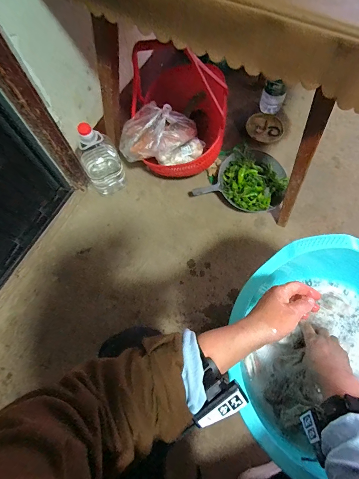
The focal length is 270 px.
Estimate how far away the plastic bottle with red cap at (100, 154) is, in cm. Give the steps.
Opposite edges: (81, 122), (116, 192)
Real size ≈ 24.8 cm
Size in the image = √((116 − 81)² + (192 − 122)²) = 78 px
Depth = focal length × real size ÷ size in the image = 270 × 24.8 ÷ 78 = 85.8 cm
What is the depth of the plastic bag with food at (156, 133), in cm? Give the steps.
Opposite edges: (119, 142), (204, 142)
Real size ≈ 26.8 cm
Size in the image = 204 − 119 = 85 px
Depth = focal length × real size ÷ size in the image = 270 × 26.8 ÷ 85 = 85.1 cm
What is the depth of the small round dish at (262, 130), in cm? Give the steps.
Opposite edges: (245, 128), (284, 128)
Real size ≈ 15.0 cm
Size in the image = 284 − 245 = 39 px
Depth = focal length × real size ÷ size in the image = 270 × 15.0 ÷ 39 = 103.8 cm
